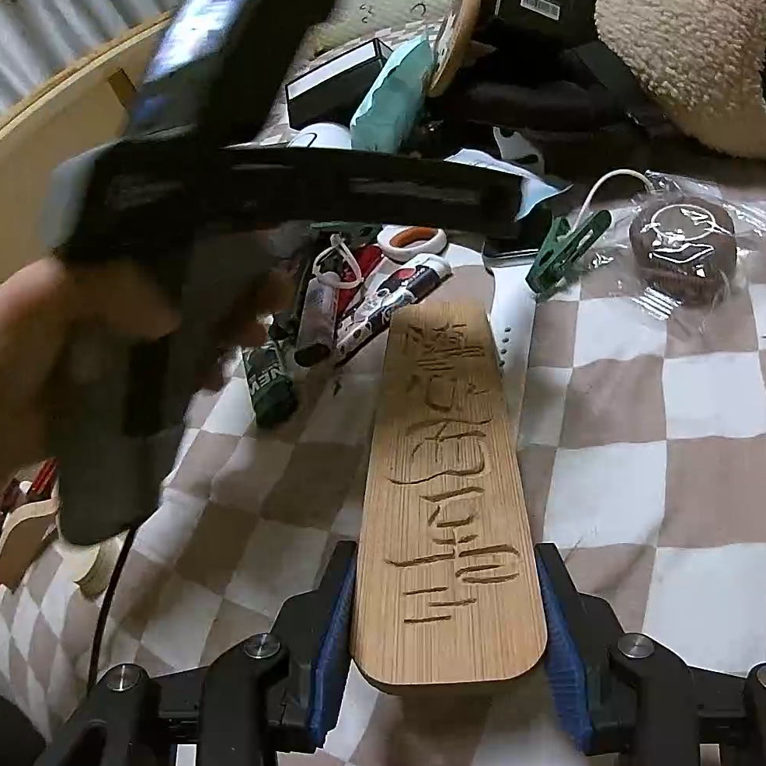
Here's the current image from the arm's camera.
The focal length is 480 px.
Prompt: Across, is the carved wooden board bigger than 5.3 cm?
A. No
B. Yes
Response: A

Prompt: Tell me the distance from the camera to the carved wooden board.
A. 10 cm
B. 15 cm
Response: A

